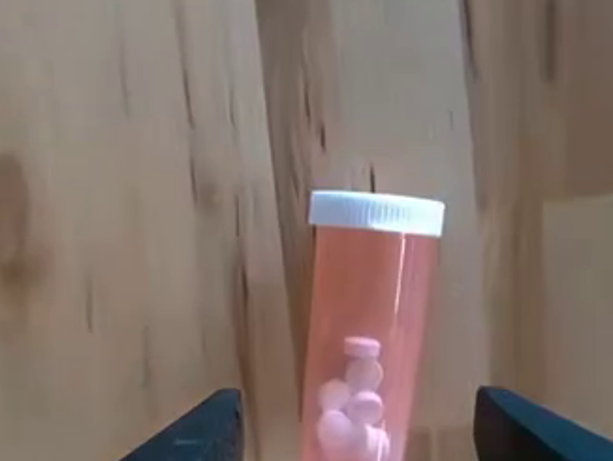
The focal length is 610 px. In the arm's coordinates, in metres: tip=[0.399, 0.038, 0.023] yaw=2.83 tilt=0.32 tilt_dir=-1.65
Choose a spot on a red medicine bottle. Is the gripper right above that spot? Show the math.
Red medicine bottle: at (360, 350)
Where the gripper would land: (368, 387)
Gap right in the image ≈ -0.002 m
Gap up in the image ≈ 0.008 m
Image right, in the arm's axes = (cos(yaw), sin(yaw)) = (cos(2.83), sin(2.83)) = (-0.952, 0.307)
Image up, in the arm's axes = (-sin(yaw), cos(yaw)) = (-0.307, -0.952)
Move = gap right × image right + gap up × image up = -0.002 × (-0.952, 0.307) + 0.008 × (-0.307, -0.952) = (-0.001, -0.008) m
Target = tip + move = (0.399, 0.038) + (-0.001, -0.008) = (0.398, 0.030) m
Distance to move = √((-0.001)² + (-0.008)²) = 0.008 m
Lined up (within 0.02 m)? 0.008 < 0.02, so yes
